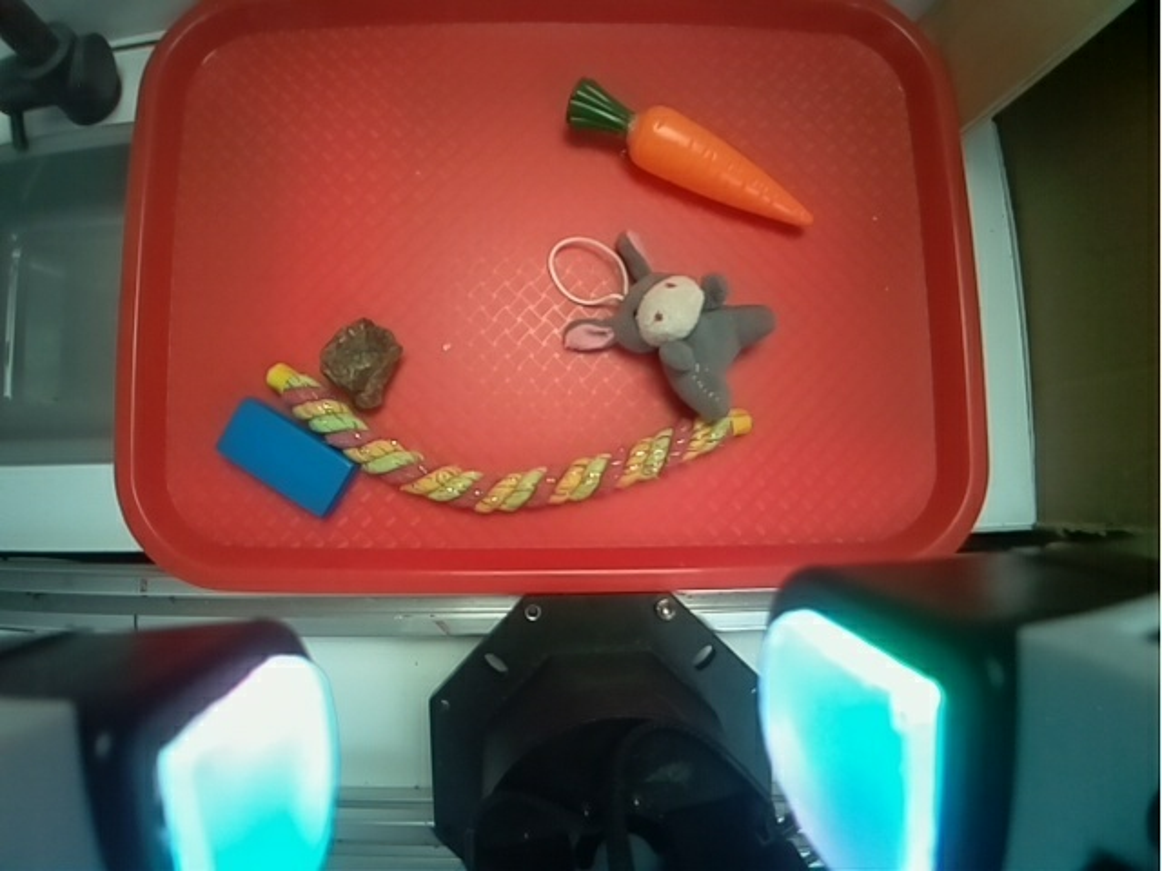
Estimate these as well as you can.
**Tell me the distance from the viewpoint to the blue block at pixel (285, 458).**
From the viewpoint of this photo, the blue block at pixel (285, 458) is 26.9 centimetres away.

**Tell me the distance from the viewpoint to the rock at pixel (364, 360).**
From the viewpoint of this photo, the rock at pixel (364, 360) is 25.9 centimetres away.

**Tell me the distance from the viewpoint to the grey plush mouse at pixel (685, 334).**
From the viewpoint of this photo, the grey plush mouse at pixel (685, 334) is 25.4 centimetres away.

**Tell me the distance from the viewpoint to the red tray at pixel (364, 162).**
From the viewpoint of this photo, the red tray at pixel (364, 162) is 29.1 centimetres away.

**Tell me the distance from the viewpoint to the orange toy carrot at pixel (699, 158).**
From the viewpoint of this photo, the orange toy carrot at pixel (699, 158) is 27.2 centimetres away.

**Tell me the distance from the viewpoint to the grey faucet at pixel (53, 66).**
From the viewpoint of this photo, the grey faucet at pixel (53, 66) is 25.2 centimetres away.

